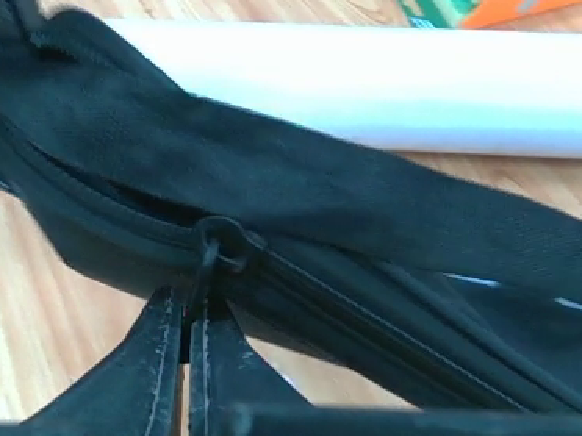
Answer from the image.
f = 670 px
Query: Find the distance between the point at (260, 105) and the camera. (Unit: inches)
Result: 13.9 in or so.
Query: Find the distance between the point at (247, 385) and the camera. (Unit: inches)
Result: 3.6 in or so.
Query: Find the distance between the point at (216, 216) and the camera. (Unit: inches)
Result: 5.0 in or so.
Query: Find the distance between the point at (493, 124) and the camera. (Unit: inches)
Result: 14.2 in or so.
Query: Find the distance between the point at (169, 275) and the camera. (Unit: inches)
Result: 5.2 in or so.
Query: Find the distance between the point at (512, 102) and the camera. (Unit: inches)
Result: 14.0 in or so.
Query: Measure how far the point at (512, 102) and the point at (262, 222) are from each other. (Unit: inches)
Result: Approximately 10.2 in.
